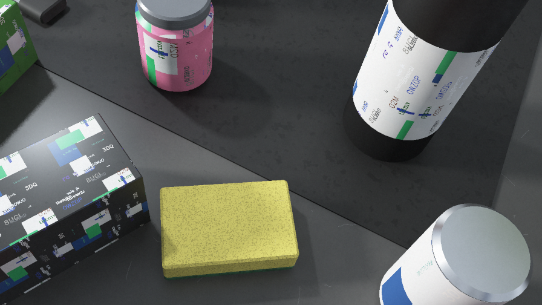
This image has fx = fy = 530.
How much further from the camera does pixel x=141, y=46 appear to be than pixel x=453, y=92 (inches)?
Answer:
2.6 in
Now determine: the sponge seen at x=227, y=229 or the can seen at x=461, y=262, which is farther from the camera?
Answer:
the sponge
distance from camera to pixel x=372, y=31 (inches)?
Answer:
23.1 in
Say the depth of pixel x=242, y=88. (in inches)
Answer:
20.7 in
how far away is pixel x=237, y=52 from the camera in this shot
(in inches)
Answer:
21.6 in
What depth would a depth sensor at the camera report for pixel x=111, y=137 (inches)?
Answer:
15.3 in
